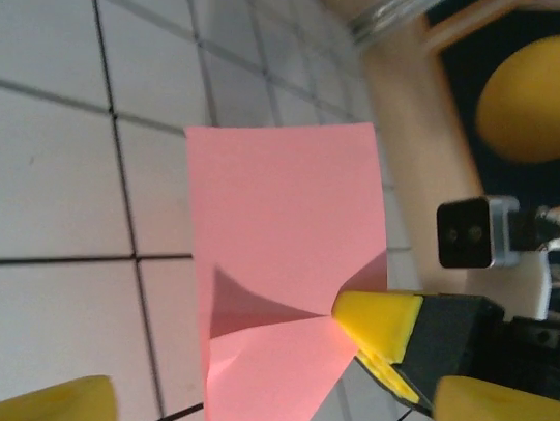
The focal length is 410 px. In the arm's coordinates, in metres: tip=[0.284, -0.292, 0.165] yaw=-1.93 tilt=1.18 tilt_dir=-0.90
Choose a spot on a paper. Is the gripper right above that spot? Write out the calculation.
Paper: at (289, 215)
Where the gripper would land: (7, 420)
Offset right in the picture: about 0.064 m
Offset up in the picture: about 0.094 m
Picture right, in the arm's axes = (cos(yaw), sin(yaw)) = (cos(-1.93), sin(-1.93)) = (-0.352, -0.936)
Picture up, in the arm's axes = (-sin(yaw), cos(yaw)) = (0.936, -0.352)
Move = offset right * picture right + offset up * picture up = 0.064 * (-0.352, -0.936) + 0.094 * (0.936, -0.352) = (0.065, -0.093) m
Goal = tip + move = (0.284, -0.292) + (0.065, -0.093) = (0.349, -0.385) m
Distance to move = sqrt(0.065^2 + (-0.093)^2) = 0.113 m
Lined up (within 0.02 m)? 0.113 >= 0.02, so no
